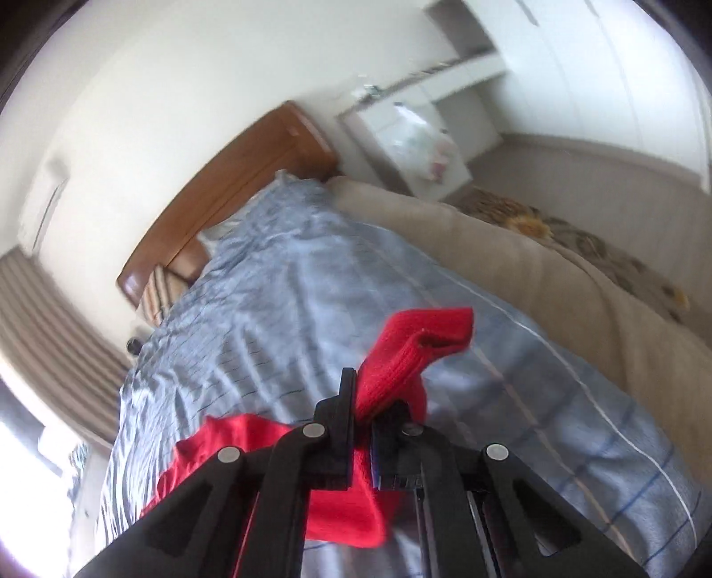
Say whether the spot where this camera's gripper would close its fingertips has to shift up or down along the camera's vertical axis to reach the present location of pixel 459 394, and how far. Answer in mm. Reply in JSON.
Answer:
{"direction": "down", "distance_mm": 39}

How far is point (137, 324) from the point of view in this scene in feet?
5.705

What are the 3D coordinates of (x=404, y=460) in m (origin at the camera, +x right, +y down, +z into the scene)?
(0.013, 0.046, 0.071)

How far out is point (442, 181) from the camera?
137.1cm

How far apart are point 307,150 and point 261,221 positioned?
574 mm

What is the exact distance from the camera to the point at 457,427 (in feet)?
0.647

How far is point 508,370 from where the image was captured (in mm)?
201

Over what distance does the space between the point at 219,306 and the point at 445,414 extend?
0.930m

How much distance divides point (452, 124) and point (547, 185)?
3.056ft

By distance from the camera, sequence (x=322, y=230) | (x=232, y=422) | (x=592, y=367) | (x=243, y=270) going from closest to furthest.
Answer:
(x=592, y=367) → (x=232, y=422) → (x=322, y=230) → (x=243, y=270)

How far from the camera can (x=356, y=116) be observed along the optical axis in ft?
3.994

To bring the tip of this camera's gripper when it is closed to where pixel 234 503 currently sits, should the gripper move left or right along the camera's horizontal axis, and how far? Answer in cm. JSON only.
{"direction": "left", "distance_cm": 3.3}

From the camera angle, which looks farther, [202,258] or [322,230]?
[202,258]

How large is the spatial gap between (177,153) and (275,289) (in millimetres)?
1478

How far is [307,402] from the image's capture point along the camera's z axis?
323mm

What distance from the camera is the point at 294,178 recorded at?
1428mm

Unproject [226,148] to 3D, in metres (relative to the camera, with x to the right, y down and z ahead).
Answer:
(-0.804, -0.951, 1.320)

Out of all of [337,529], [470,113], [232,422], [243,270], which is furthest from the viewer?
[470,113]

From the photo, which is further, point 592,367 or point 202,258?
point 202,258

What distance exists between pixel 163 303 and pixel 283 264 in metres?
1.313

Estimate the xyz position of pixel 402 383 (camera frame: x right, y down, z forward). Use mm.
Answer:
(14, 27, 91)

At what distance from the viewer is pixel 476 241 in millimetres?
403

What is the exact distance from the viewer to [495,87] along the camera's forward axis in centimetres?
132.9

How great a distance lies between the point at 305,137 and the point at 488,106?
148.0 centimetres

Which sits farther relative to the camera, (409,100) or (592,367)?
(409,100)

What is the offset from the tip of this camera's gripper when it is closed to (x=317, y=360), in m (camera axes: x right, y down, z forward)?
(-0.057, 0.037, 0.231)

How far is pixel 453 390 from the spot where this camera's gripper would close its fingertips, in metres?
0.126
